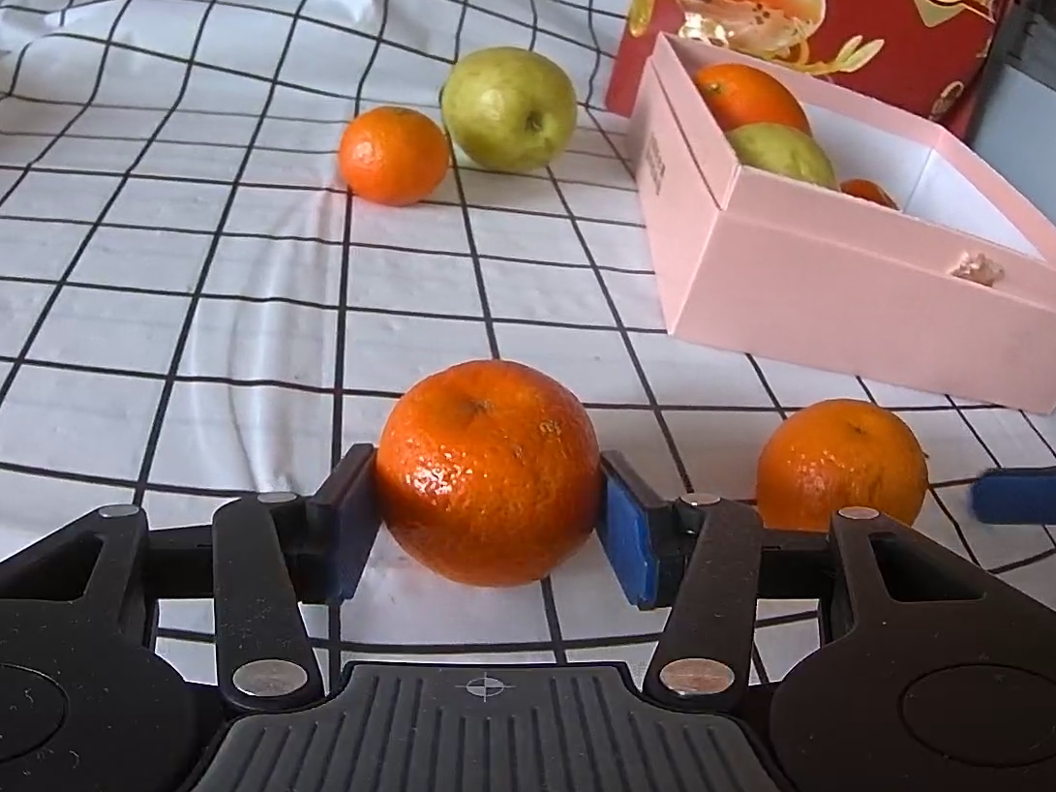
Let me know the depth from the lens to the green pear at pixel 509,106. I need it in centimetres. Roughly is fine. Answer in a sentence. From the viewpoint of this photo, the green pear at pixel 509,106 is 30 cm away.
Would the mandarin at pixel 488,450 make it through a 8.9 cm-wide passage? Yes
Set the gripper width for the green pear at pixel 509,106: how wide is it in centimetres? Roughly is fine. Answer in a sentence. Measured across, the green pear at pixel 509,106 comes to 6 cm.
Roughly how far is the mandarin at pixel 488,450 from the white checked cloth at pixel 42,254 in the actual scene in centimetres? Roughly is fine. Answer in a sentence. Going straight from the mandarin at pixel 488,450 to the white checked cloth at pixel 42,254 covers 18 cm.
